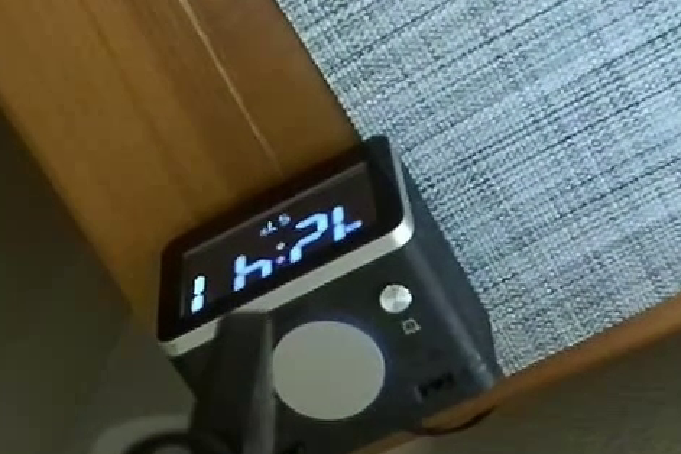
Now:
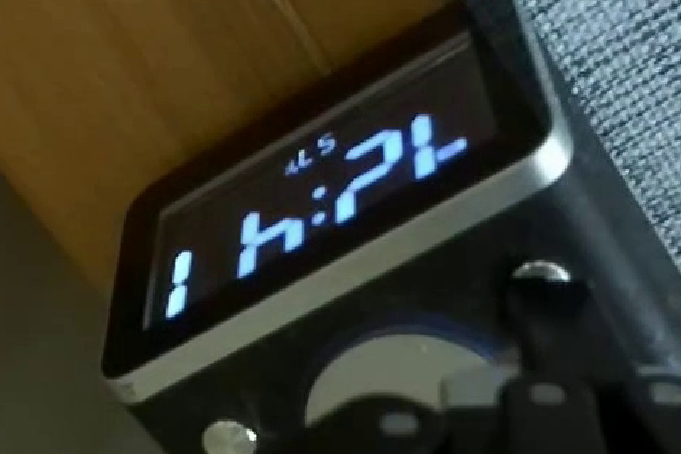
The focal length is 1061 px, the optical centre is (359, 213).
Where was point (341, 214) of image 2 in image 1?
[293, 258]
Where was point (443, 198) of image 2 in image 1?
[347, 252]
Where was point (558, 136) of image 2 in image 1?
[406, 222]
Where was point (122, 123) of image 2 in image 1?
[159, 200]
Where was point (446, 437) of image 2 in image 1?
on the gripper
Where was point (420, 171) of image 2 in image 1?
[336, 237]
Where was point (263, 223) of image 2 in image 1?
[248, 261]
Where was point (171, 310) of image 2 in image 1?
[194, 307]
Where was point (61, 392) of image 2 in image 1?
[33, 402]
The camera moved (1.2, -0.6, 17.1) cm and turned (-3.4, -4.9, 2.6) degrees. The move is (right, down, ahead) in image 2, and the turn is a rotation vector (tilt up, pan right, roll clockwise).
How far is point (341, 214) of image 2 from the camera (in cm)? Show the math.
Same point in image 1: (293, 258)
Lens distortion: small
Without the rotation = (293, 258) rotated by (3.4, 4.9, -2.6) degrees = (385, 196)
Disparity in x = 385 − 341 = 44 px
Pixels from centre = 385 − 359 = 26 px
Depth = (focal length × move right − pixels from centre × move ahead) / disparity = (1061 × 1.2 − 26 × 17.1) / 44 = (1273.2 − 444.6) / 44 = 828.6 / 44 = 18.8 cm
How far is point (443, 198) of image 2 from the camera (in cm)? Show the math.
Same point in image 1: (347, 252)
Lens distortion: small
Without the rotation = (347, 252) rotated by (3.4, 4.9, -2.6) degrees = (438, 187)
Disparity in y = 187 − 198 = -11 px
Pixels from centre = 187 − 213 = -26 px
Depth = (focal length × move down − pixels from centre × move ahead) / disparity = (1061 × (-0.6) − (-26) × 17.1) / (-11) = (-636.6 − (-444.6)) / (-11) = -192 / (-11) = 17.5 cm
